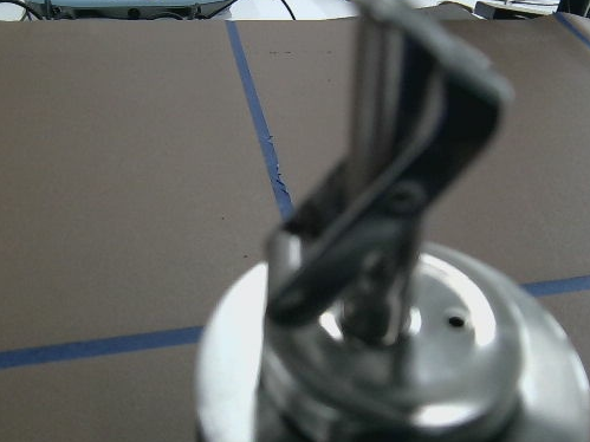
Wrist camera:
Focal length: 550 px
How far does point 206,239 lie from the point of view of this shot? Reply in plain English.
Answer:
The photo places point 206,239 at a depth of 33.5 cm.
What is the depth value of point 393,253? Reply in plain English.
Answer:
The distance between the camera and point 393,253 comes out to 15.0 cm.
which one is more distant point 335,400 or point 286,46
Reply in plain English.
Answer:
Comparing point 286,46 and point 335,400, the more distant object is point 286,46.
Compare the depth of point 215,155 and point 510,15. Which is farther? Reply in plain English.
Answer:
Given point 215,155 and point 510,15, the farther one from the lens is point 510,15.
Report the depth value at point 173,149. Reply in plain English.
Answer:
Point 173,149 lies at roughly 40.3 cm from the camera.
How far is point 173,149 to point 206,239? Reply in plain English.
Answer:
Straight-line distance, point 173,149 to point 206,239: 9.9 cm.
